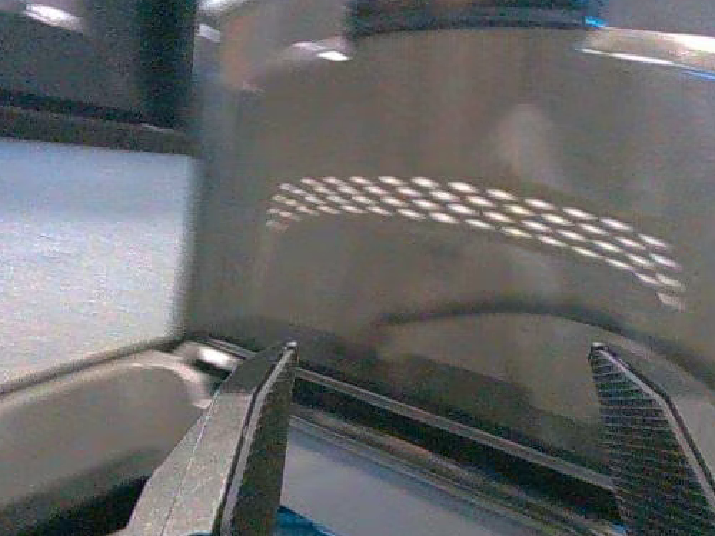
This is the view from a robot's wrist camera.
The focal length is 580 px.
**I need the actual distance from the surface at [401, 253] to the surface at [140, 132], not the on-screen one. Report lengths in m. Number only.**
0.36

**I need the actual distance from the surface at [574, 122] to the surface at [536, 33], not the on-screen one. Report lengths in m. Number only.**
0.05

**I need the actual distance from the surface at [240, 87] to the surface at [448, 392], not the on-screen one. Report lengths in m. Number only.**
0.26

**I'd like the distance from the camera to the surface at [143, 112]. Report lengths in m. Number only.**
0.60

